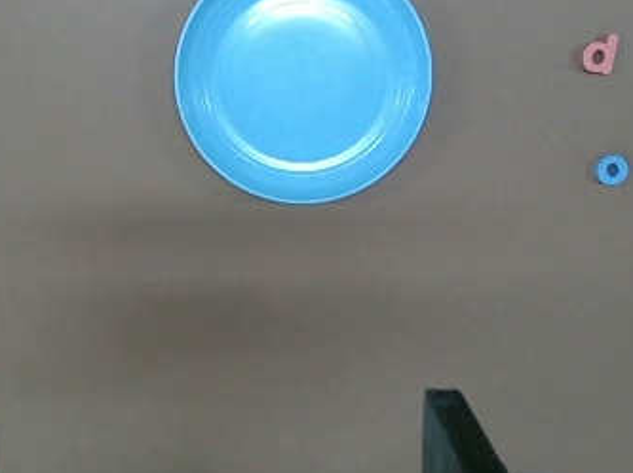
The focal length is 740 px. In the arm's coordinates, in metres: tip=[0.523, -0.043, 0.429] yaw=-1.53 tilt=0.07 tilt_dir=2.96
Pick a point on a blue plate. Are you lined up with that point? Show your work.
Blue plate: at (305, 76)
Where the gripper would land: (249, 124)
Gap right in the picture: about 0.045 m
Gap up in the picture: about 0.036 m
Picture right, in the arm's axes = (cos(yaw), sin(yaw)) = (cos(-1.53), sin(-1.53)) = (0.041, -0.999)
Picture up, in the arm's axes = (-sin(yaw), cos(yaw)) = (0.999, 0.041)
Move = gap right * picture right + gap up * picture up = 0.045 * (0.041, -0.999) + 0.036 * (0.999, 0.041) = (0.038, -0.043) m
Goal = tip + move = (0.523, -0.043) + (0.038, -0.043) = (0.561, -0.086) m
Length of the move = sqrt(0.038^2 + (-0.043)^2) = 0.057 m
Lined up (within 0.02 m)? 0.057 >= 0.02, so no
